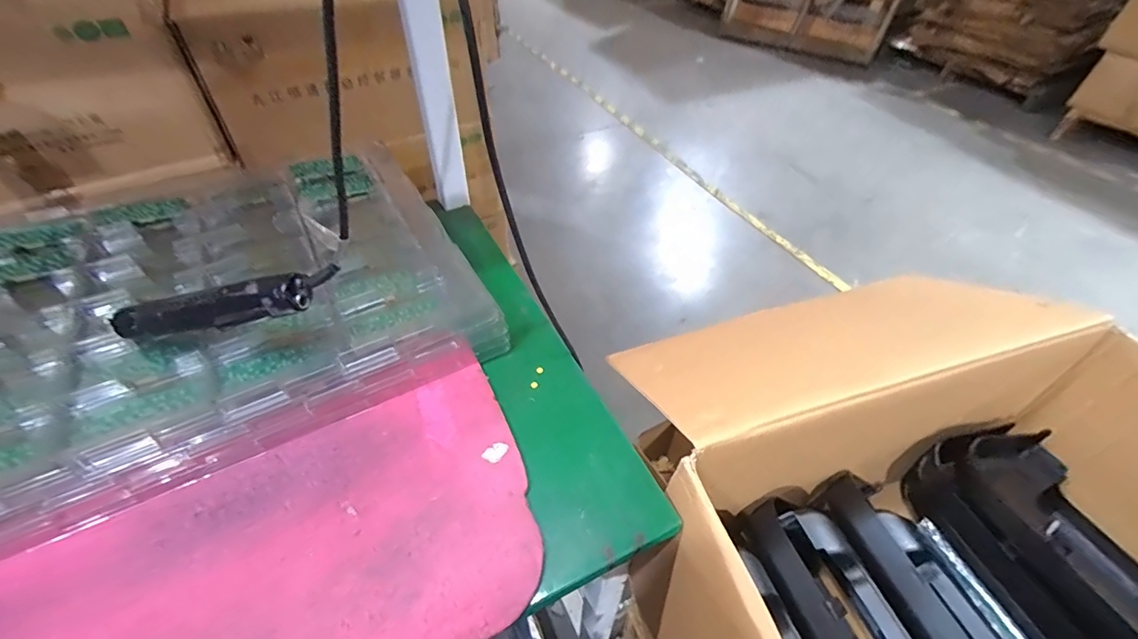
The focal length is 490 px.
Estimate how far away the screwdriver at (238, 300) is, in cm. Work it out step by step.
Opposite edges: (109, 320), (338, 271)
Real size across the view ≈ 22.4 cm
Apparent size = √((338 - 109)² + (320 - 271)²) = 234 px
Depth = focal length · real size / apparent size = 490 · 22.4 / 234 = 46.9 cm
